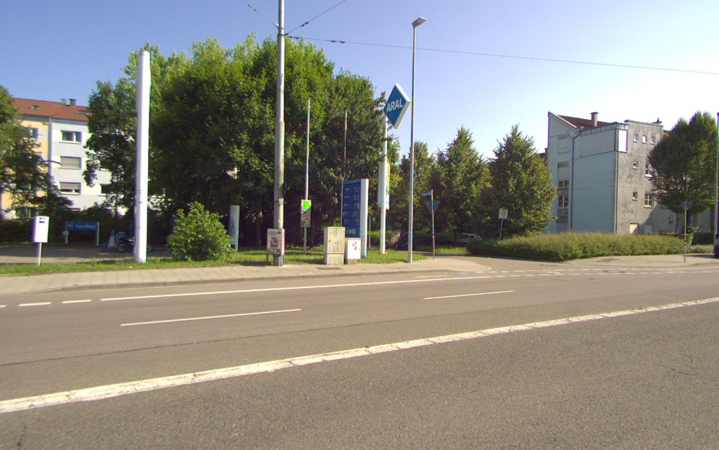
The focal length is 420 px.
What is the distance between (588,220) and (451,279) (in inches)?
1347

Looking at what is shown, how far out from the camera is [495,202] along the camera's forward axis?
29.1 m

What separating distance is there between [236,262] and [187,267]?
1692 mm

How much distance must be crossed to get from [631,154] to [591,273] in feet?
100

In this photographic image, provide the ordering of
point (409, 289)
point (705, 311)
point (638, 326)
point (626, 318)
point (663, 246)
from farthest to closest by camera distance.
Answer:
1. point (663, 246)
2. point (409, 289)
3. point (705, 311)
4. point (626, 318)
5. point (638, 326)

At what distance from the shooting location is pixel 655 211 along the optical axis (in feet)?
136

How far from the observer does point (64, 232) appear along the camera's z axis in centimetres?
2822

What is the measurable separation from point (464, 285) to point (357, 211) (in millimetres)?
8064

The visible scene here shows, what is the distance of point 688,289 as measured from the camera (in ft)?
36.3

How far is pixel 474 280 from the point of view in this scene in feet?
41.2

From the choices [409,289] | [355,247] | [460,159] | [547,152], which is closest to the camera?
[409,289]

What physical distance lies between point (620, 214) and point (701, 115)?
384 inches

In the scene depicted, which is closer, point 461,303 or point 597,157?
point 461,303

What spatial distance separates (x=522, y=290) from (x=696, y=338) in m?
4.37

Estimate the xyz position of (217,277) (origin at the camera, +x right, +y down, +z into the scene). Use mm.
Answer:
(-4054, 1444, 11888)

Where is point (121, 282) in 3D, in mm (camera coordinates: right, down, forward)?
(-6080, 1420, 10569)

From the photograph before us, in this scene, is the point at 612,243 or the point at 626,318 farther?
the point at 612,243

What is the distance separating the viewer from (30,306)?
7.64 m

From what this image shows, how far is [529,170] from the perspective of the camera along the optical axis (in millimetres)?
30093

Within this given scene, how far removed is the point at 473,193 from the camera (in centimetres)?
3648

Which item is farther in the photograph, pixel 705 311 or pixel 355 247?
pixel 355 247

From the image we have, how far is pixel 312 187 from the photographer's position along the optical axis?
24306 mm

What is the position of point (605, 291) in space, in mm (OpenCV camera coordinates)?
(5998, 1550, 10461)
